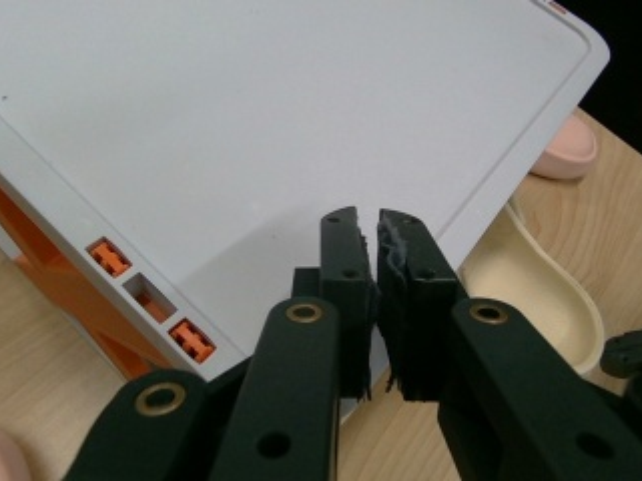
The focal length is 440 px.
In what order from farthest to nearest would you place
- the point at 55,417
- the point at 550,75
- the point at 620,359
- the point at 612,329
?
1. the point at 612,329
2. the point at 620,359
3. the point at 55,417
4. the point at 550,75

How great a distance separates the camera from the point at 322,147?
0.13 m

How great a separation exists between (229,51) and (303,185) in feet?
0.18

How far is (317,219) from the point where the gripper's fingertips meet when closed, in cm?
1.6

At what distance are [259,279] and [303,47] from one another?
0.09m

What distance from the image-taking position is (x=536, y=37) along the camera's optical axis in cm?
19.9

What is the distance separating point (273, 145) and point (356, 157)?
0.03 m

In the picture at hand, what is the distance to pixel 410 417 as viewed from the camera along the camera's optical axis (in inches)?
10.57

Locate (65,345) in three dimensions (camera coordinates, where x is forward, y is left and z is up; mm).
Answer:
(242, 142, -59)

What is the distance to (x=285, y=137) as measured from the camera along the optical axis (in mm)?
131

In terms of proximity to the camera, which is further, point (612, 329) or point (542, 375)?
point (612, 329)

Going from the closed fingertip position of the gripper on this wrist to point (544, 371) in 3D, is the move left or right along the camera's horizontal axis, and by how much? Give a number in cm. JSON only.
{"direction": "right", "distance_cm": 2.0}

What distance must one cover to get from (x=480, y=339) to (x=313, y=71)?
11.3 cm

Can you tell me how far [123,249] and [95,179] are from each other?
2.2cm

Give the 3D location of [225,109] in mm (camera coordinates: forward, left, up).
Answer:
(130, 28, 39)

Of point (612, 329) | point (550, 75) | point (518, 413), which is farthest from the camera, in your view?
point (612, 329)

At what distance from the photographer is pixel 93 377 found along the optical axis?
0.778 feet

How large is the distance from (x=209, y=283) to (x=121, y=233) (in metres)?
0.02

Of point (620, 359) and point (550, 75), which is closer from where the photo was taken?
point (550, 75)

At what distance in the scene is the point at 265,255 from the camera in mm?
110

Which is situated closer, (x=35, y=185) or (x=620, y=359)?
(x=35, y=185)

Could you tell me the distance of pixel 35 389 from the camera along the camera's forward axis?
0.747 ft

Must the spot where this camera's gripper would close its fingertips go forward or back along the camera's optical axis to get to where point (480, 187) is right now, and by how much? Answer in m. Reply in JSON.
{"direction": "forward", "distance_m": 0.028}

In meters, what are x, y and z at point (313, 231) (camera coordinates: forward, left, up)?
(0.117, 0.002, 0.002)

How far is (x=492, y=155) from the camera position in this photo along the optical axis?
0.493 ft

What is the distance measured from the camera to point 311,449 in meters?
0.05

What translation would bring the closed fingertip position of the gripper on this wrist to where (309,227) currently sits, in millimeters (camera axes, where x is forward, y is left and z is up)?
(6, 14, 6)
